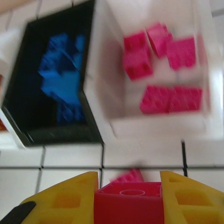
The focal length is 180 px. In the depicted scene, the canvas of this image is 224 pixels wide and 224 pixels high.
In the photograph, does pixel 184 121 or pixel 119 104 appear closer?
pixel 184 121

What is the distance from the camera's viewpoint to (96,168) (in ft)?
0.768

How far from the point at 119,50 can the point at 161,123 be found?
127mm

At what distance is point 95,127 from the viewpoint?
19.8 cm

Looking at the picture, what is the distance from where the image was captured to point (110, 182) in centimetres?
7.7

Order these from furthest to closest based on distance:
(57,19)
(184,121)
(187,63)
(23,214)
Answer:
(57,19), (187,63), (184,121), (23,214)

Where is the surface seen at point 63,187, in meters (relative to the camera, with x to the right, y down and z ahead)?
(-0.019, 0.030, 0.074)

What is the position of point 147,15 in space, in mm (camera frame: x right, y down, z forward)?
(48, -128, 243)

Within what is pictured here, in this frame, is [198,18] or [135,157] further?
[135,157]

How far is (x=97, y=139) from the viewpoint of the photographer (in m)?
0.207

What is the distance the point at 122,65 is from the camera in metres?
0.253

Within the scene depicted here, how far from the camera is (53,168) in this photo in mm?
263

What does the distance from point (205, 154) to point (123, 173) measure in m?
0.089

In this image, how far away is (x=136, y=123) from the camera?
0.183 m

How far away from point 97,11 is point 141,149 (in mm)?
173

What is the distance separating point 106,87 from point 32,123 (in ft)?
0.411

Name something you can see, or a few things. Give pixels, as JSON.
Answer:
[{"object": "pink lego", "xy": [129, 205]}]

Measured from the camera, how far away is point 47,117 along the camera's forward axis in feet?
0.933
